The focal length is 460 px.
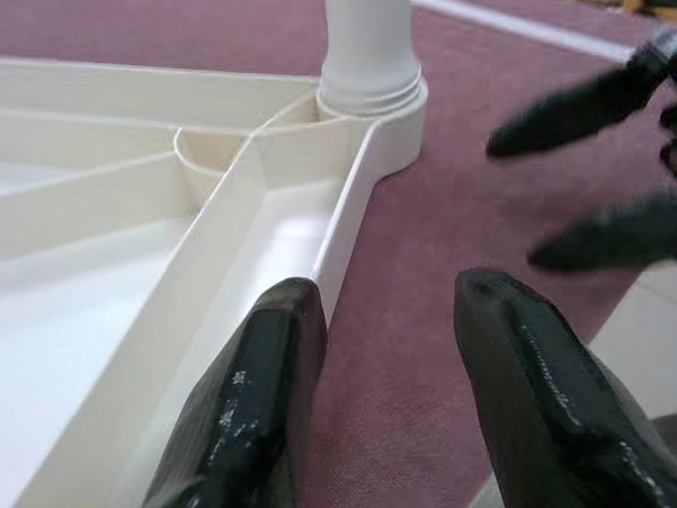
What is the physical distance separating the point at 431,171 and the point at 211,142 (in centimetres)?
11.7

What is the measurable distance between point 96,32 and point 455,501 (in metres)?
0.478

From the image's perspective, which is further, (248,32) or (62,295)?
(248,32)

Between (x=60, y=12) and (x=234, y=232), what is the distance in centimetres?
42.0

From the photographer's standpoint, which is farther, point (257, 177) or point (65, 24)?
point (65, 24)

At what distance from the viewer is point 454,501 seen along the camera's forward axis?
13.7 cm

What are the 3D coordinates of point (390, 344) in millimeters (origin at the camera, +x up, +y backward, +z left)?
(-35, -178, -20)

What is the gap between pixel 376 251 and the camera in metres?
0.213

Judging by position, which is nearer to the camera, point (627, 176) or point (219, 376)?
point (219, 376)

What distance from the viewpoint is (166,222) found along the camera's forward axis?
233mm

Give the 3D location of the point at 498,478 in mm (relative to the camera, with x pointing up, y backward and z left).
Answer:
(-37, -76, -27)

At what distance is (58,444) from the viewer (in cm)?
12.3

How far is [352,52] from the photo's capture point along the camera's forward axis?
221 millimetres

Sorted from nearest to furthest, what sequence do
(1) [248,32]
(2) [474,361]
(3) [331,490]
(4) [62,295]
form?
(2) [474,361] → (3) [331,490] → (4) [62,295] → (1) [248,32]

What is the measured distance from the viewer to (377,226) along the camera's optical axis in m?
0.224

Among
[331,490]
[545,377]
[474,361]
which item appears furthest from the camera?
[331,490]

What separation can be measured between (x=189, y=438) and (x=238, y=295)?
0.459 feet

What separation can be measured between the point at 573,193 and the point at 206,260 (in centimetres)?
18.0

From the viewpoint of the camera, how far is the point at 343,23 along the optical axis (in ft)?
0.703

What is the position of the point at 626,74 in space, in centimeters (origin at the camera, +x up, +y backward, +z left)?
(8.4, -20.9, -13.4)

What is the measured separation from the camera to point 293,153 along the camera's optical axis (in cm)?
23.2

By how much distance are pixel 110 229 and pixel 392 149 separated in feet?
0.477

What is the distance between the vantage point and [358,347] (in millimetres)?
178
